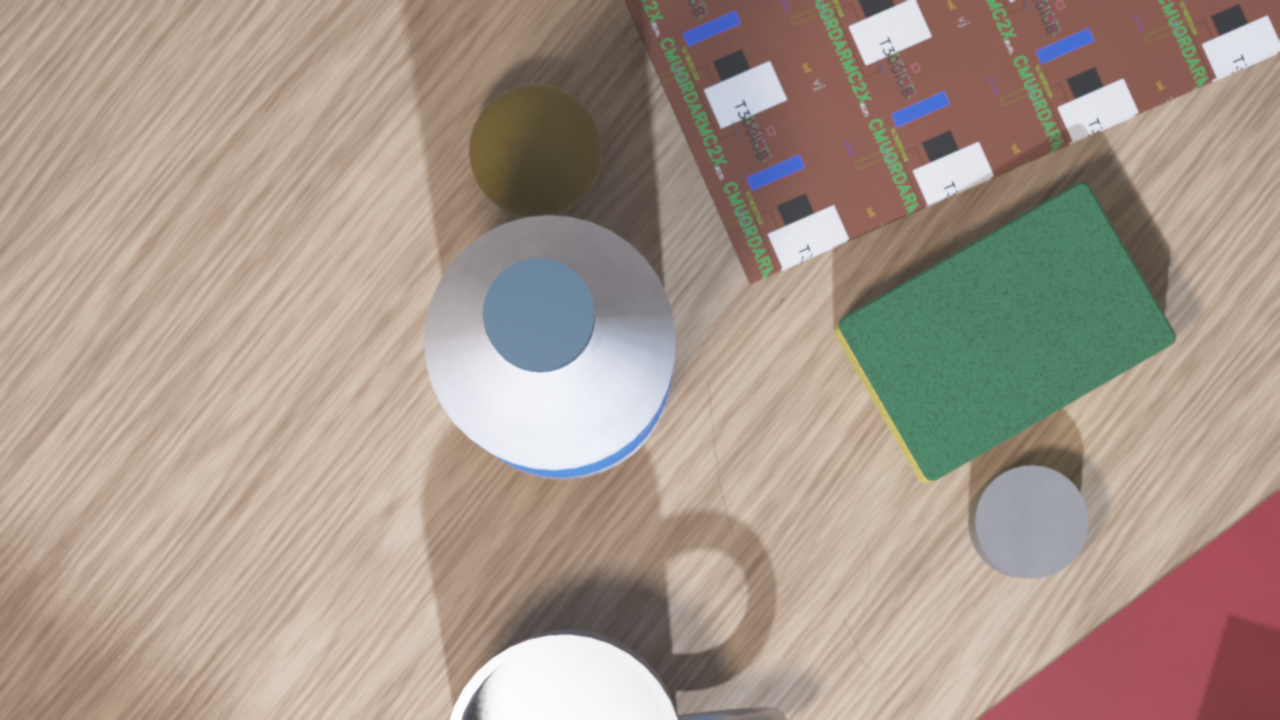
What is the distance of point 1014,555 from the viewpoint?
1190 millimetres

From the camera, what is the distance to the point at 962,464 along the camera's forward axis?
3.889 feet

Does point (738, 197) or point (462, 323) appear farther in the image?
point (738, 197)

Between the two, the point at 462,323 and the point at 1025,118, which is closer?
the point at 462,323

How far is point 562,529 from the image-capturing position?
1.217 metres

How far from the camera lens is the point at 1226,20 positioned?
121.6 centimetres

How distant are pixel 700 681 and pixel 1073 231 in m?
0.206

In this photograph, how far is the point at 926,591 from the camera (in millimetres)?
1216

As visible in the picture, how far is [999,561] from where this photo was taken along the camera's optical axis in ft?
3.902

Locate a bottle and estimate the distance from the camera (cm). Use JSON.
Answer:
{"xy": [552, 346], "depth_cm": 91.9}

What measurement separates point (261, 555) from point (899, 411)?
232 millimetres

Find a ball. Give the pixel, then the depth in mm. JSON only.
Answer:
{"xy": [535, 150], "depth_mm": 1178}

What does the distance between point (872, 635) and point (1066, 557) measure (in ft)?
0.250

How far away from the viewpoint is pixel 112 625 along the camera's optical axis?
1.215m

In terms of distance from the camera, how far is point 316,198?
1224mm

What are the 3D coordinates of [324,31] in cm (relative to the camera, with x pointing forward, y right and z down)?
(122.7, -11.3, -11.8)

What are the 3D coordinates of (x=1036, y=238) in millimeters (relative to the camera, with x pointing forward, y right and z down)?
(1189, 138, -42)

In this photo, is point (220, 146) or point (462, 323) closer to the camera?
point (462, 323)

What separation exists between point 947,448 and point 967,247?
70 mm
